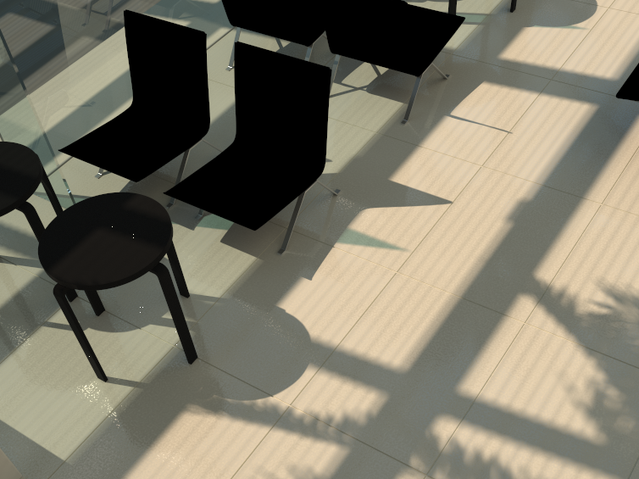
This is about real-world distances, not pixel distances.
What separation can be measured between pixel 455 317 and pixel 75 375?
86.1 inches

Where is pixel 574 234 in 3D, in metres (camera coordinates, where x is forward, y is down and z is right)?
(4.63, -0.02, 1.55)

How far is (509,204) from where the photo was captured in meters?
4.87

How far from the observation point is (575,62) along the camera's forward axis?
5984 mm

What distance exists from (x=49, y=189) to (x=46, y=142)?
13.0 inches

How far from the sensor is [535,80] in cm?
585

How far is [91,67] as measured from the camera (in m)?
5.58

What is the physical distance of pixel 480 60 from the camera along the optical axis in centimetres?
611

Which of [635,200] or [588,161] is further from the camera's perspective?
[588,161]

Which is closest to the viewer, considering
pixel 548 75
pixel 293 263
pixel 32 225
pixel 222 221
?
pixel 32 225

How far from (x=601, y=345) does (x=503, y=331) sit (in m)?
0.52

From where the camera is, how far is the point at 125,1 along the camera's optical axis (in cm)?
569

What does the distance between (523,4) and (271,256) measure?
3440 mm

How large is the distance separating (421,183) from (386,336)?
1.34 m

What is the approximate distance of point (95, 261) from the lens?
3649 millimetres

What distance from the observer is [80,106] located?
559 centimetres

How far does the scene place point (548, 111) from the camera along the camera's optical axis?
18.3 feet

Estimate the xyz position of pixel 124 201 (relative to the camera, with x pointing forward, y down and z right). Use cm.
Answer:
(397, -19, -102)

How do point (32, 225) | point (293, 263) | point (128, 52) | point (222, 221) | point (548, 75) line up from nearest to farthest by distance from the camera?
point (32, 225), point (293, 263), point (222, 221), point (128, 52), point (548, 75)

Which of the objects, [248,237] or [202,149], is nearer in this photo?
[248,237]

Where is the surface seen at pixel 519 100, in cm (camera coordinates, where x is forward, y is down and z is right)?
(569, -98, 144)

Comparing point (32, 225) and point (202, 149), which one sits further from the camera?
point (202, 149)

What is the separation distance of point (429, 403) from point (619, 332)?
114 centimetres
